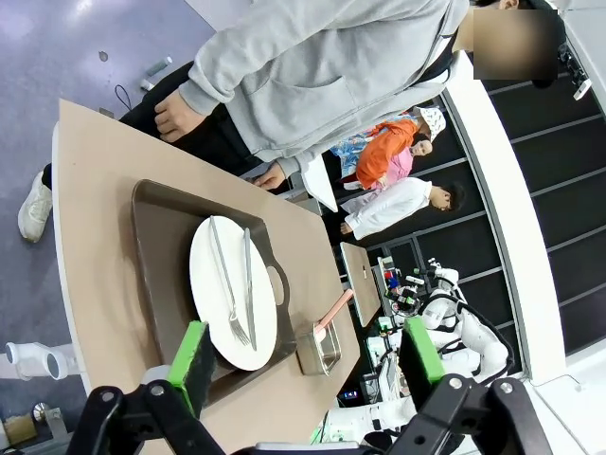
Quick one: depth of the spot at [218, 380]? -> 448 millimetres
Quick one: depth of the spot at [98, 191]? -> 346 millimetres
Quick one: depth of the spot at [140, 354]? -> 335 millimetres
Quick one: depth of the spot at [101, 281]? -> 319 millimetres
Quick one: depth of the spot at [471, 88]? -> 4273 millimetres
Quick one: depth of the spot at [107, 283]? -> 324 millimetres
